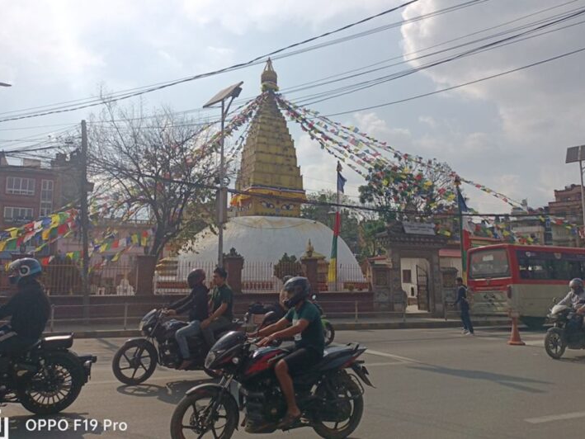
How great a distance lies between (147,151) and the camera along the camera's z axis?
20.9 meters

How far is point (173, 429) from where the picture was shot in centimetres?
441

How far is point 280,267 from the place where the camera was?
22.6 metres

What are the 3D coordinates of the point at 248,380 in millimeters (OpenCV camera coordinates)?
(-396, 1461, 4697)

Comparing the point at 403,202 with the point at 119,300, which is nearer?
the point at 119,300

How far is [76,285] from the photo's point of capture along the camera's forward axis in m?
19.0

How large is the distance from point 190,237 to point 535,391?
1785 centimetres

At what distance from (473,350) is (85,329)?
1138 centimetres

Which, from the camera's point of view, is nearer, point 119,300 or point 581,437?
point 581,437

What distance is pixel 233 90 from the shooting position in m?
19.0

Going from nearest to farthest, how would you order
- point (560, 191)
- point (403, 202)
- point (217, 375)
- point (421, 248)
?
point (217, 375) → point (421, 248) → point (403, 202) → point (560, 191)

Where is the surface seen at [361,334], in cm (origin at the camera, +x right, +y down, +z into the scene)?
(216, 358, 1617)

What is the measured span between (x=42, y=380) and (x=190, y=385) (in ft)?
7.52

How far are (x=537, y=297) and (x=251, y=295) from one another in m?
10.8

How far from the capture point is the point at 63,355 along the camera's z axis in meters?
5.82

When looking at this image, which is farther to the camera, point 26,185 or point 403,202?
point 26,185

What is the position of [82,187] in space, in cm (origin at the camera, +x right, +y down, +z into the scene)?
(-715, -108, 1757)

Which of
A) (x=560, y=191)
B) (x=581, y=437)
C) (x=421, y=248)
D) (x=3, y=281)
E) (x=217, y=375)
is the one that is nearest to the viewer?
(x=581, y=437)

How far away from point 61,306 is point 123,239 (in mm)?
5440

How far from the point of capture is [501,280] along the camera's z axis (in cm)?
1931

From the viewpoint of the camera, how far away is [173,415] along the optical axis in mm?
4430

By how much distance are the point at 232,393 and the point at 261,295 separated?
1642 centimetres

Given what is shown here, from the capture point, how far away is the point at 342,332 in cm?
1709
